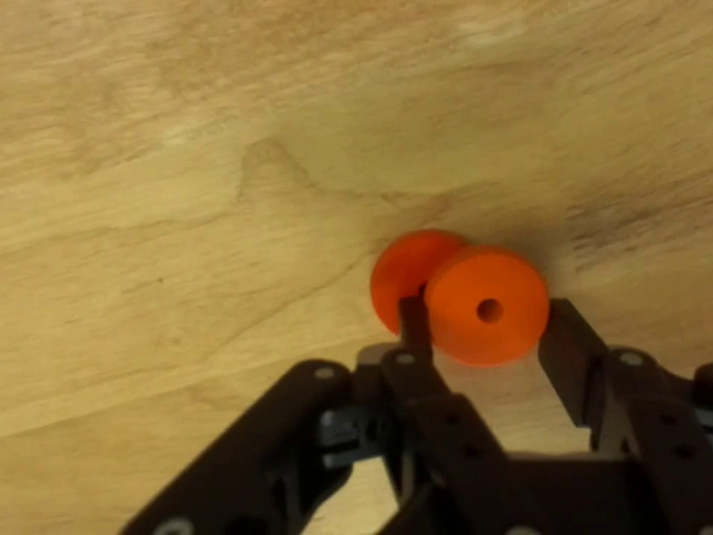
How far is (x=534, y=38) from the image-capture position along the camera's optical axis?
0.153 m

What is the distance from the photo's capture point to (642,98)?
15.5 cm

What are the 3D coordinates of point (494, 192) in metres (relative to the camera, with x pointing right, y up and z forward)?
(0.043, 0.023, 0.166)

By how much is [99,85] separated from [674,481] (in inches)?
6.89

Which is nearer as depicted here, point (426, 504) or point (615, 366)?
point (426, 504)

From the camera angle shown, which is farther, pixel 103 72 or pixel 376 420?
pixel 103 72

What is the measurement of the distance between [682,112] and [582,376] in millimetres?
86

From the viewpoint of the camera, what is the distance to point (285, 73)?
0.162 metres

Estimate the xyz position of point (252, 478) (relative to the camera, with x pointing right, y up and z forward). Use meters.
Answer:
(-0.017, -0.034, 0.089)

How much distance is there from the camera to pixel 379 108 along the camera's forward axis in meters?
0.162

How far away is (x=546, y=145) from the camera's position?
6.34 inches

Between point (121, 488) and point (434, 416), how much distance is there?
0.528ft

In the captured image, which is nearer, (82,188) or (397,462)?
(397,462)

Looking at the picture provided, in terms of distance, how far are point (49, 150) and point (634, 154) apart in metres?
0.179

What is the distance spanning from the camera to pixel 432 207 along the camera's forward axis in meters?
0.169

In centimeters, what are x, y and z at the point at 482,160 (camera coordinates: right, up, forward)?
(3.8, 3.3, 16.4)

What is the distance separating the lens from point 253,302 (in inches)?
7.20

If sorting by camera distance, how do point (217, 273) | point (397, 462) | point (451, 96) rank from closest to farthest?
1. point (397, 462)
2. point (451, 96)
3. point (217, 273)

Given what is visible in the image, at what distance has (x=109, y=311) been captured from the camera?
188mm

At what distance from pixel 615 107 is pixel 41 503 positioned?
9.62 inches

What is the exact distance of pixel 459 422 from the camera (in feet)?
0.311

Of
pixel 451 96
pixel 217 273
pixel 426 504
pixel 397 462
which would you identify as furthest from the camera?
pixel 217 273
